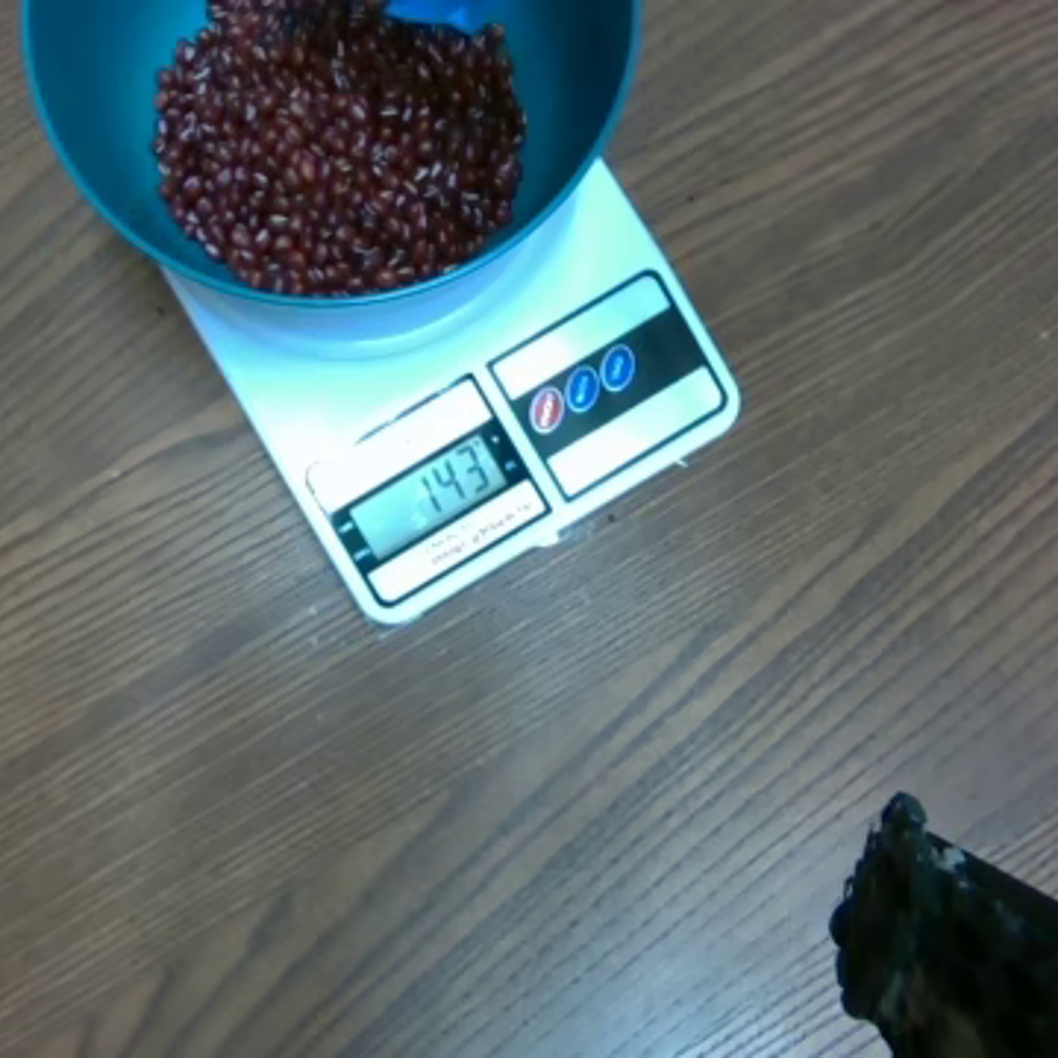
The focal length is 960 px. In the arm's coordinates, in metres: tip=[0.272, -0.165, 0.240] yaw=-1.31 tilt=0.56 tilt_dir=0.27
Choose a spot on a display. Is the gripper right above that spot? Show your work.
Display: pixel (459, 480)
Where the gripper would land: (414, 698)
Error right in the image ~ 0.015 m
Error up in the image ~ 0.077 m
Image right, in the arm's axes = (cos(yaw), sin(yaw)) = (cos(-1.31), sin(-1.31)) = (0.258, -0.966)
Image up, in the arm's axes = (-sin(yaw), cos(yaw)) = (0.966, 0.258)
Move = error right * image right + error up * image up = 0.015 * (0.258, -0.966) + 0.077 * (0.966, 0.258) = (0.078, 0.005) m
Target = tip + move = (0.272, -0.165) + (0.078, 0.005) = (0.350, -0.160) m
Distance to move = sqrt(0.078**2 + 0.005**2) = 0.078 m
Lined up (within 0.02 m)? 0.078 >= 0.02, so no
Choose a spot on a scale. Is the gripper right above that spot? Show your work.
Scale: pixel (465, 409)
Where the gripper would land: (414, 698)
Error right in the image ~ 0.017 m
Error up in the image ~ 0.101 m
Image right, in the arm's axes = (cos(yaw), sin(yaw)) = (cos(-1.31), sin(-1.31)) = (0.258, -0.966)
Image up, in the arm's axes = (-sin(yaw), cos(yaw)) = (0.966, 0.258)
Move = error right * image right + error up * image up = 0.017 * (0.258, -0.966) + 0.101 * (0.966, 0.258) = (0.102, 0.010) m
Target = tip + move = (0.272, -0.165) + (0.102, 0.010) = (0.374, -0.155) m
Distance to move = sqrt(0.102**2 + 0.010**2) = 0.102 m
Lined up (within 0.02 m)? 0.102 >= 0.02, so no
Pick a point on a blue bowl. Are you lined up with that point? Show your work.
Blue bowl: pixel (101, 42)
Where the gripper would land: (414, 698)
Error right in the image ~ -0.097 m
Error up in the image ~ 0.202 m
Image right, in the arm's axes = (cos(yaw), sin(yaw)) = (cos(-1.31), sin(-1.31)) = (0.258, -0.966)
Image up, in the arm's axes = (-sin(yaw), cos(yaw)) = (0.966, 0.258)
Move = error right * image right + error up * image up = -0.097 * (0.258, -0.966) + 0.202 * (0.966, 0.258) = (0.170, 0.146) m
Target = tip + move = (0.272, -0.165) + (0.170, 0.146) = (0.442, -0.019) m
Distance to move = sqrt(0.170**2 + 0.146**2) = 0.224 m
Lined up (within 0.02 m)? 0.224 >= 0.02, so no
